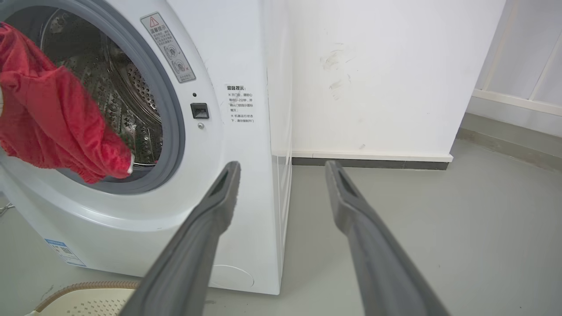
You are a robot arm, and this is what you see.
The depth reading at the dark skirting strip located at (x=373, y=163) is 96.8 centimetres.
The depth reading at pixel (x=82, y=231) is 46.9 centimetres.
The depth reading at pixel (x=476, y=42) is 67.8 centimetres.
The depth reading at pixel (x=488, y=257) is 59.1 centimetres.
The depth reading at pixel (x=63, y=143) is 28.3 centimetres.
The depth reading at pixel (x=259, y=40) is 22.9 centimetres.
